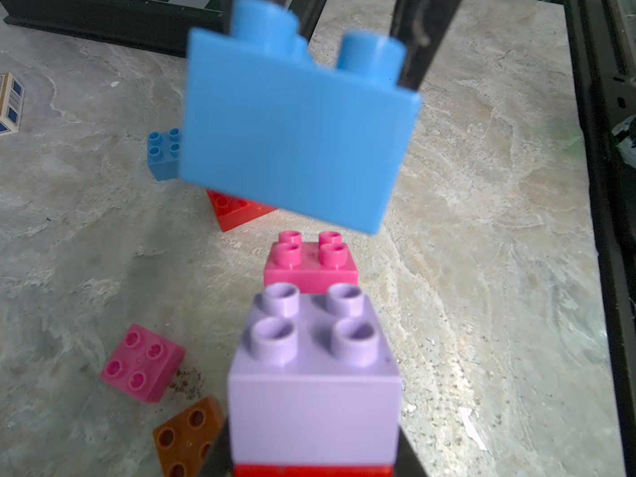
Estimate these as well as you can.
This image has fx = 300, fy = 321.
Work out whether the blue oblong brick at (297, 134) or the pink square studded brick at (311, 265) is the more distant one. The pink square studded brick is farther.
To grasp the lilac square studded plastic brick at (315, 382), what opening width is needed (centimetres)? The lilac square studded plastic brick at (315, 382): about 2.9 cm.
Work out which of the small blue square brick at (164, 152) and the orange square brick at (186, 443) is closer to the camera. I'd say the orange square brick.
